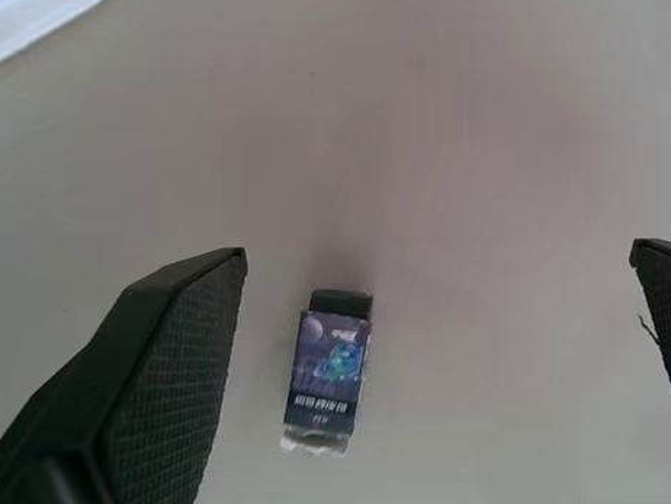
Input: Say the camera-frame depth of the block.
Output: 14.1 centimetres
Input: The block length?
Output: 4.1 centimetres
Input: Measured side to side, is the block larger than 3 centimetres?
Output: no
